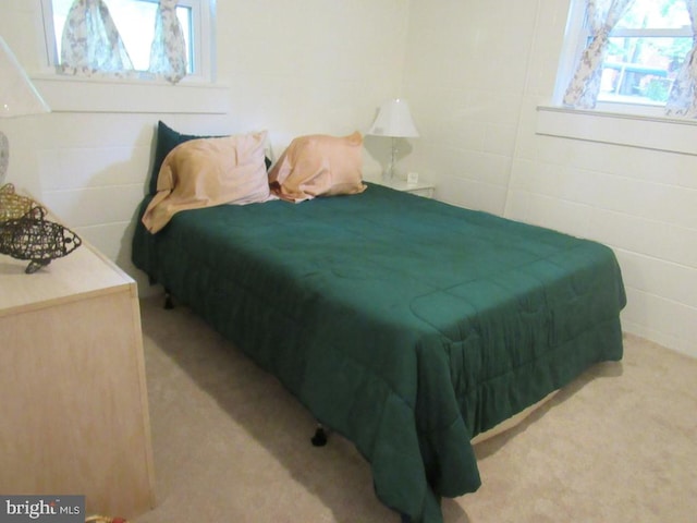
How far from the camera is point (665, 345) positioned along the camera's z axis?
2.68 meters

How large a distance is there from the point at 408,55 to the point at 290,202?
1.62 meters

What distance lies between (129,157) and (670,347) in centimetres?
296

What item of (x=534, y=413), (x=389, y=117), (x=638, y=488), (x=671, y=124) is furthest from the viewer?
(x=389, y=117)

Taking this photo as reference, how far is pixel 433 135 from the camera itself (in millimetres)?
3559

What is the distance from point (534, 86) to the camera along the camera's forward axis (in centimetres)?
296

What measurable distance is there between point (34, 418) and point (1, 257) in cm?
45

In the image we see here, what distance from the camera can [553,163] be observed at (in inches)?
116

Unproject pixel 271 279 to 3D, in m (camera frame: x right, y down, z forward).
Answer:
(-0.28, 0.07, 1.86)

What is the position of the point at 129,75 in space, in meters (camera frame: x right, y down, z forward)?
(-1.08, -0.92, 2.54)

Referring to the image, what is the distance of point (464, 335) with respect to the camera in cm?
154

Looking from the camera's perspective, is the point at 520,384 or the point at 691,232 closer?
the point at 520,384

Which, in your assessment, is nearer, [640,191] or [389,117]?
[640,191]

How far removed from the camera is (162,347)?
2406 millimetres

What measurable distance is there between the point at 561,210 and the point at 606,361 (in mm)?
977

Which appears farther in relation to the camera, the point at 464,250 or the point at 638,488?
the point at 464,250

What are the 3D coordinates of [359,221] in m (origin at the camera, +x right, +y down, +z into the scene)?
(0.06, -0.19, 2.47)

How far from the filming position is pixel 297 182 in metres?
2.85

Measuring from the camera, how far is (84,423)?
1.32m

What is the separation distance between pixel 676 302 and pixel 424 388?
188 cm

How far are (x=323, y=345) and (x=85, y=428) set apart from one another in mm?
693

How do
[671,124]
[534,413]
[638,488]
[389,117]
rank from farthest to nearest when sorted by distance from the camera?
[389,117]
[671,124]
[534,413]
[638,488]

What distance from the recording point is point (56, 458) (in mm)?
1298
